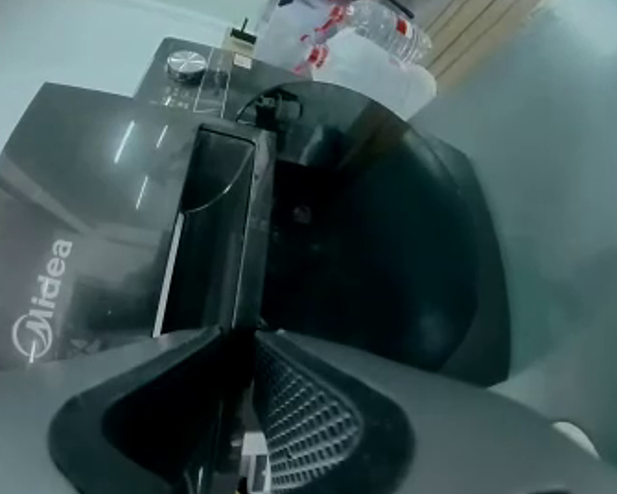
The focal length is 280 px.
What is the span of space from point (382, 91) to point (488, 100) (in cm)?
36.0

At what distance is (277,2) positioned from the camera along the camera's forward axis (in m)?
1.070

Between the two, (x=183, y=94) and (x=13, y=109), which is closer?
(x=183, y=94)

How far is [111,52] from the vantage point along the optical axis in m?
1.027

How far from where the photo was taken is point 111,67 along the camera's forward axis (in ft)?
3.323

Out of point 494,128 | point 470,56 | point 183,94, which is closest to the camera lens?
point 183,94

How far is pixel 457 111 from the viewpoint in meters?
0.820

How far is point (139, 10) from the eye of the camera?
1187 mm

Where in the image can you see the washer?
(76, 247)

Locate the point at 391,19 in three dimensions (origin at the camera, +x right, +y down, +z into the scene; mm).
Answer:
(417, -955, 979)

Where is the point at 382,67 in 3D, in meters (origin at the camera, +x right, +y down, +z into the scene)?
(0.287, -0.610, 0.861)

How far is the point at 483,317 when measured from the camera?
56.1 cm

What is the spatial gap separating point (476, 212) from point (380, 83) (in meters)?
0.557

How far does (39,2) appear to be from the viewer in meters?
0.797

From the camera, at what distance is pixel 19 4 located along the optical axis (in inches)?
28.10

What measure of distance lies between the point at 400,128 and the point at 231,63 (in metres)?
0.387

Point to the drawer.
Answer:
(227, 229)

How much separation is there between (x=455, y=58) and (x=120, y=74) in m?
1.582

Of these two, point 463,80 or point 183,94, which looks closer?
point 183,94
